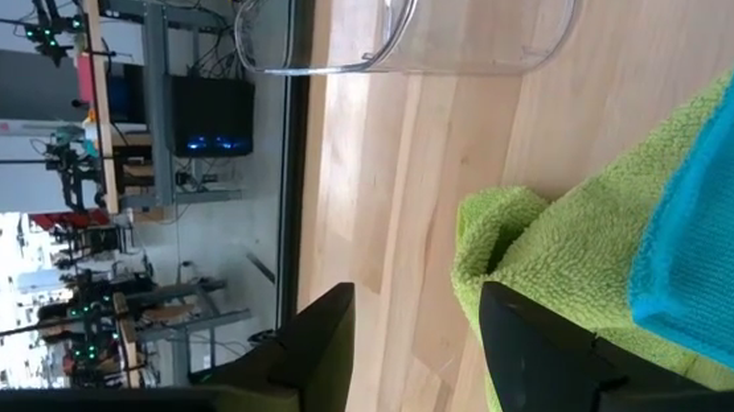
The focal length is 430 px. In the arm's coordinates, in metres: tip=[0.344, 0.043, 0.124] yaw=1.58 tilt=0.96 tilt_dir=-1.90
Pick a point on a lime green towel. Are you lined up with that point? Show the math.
Lime green towel: at (545, 258)
Spot straight below the gripper: (566, 278)
Gap right in the picture ≈ -0.008 m
Gap up in the picture ≈ 0.006 m
Picture right, in the arm's axes = (cos(yaw), sin(yaw)) = (cos(1.58), sin(1.58)) = (-0.009, 1.000)
Picture up, in the arm's axes = (-sin(yaw), cos(yaw)) = (-1.000, -0.009)
Move = gap right × picture right + gap up × picture up = -0.008 × (-0.009, 1.000) + 0.006 × (-1.000, -0.009) = (-0.006, -0.008) m
New position = tip + move = (0.344, 0.043) + (-0.006, -0.008) = (0.338, 0.035) m
Length of the move = √((-0.006)² + (-0.008)²) = 0.010 m
Lined up (within 0.02 m)? 0.010 < 0.02, so yes
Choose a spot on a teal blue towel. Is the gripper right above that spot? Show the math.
Teal blue towel: at (717, 205)
Spot straight below the gripper: (566, 278)
Gap right in the picture ≈ 0.038 m
Gap up in the picture ≈ 0.026 m
Picture right, in the arm's axes = (cos(yaw), sin(yaw)) = (cos(1.58), sin(1.58)) = (-0.009, 1.000)
Picture up, in the arm's axes = (-sin(yaw), cos(yaw)) = (-1.000, -0.009)
Move = gap right × picture right + gap up × picture up = 0.038 × (-0.009, 1.000) + 0.026 × (-1.000, -0.009) = (-0.026, 0.038) m
New position = tip + move = (0.344, 0.043) + (-0.026, 0.038) = (0.318, 0.081) m
Length of the move = √((-0.026)² + 0.038²) = 0.046 m
Lined up (within 0.02 m)? 0.046 ≥ 0.02, so no
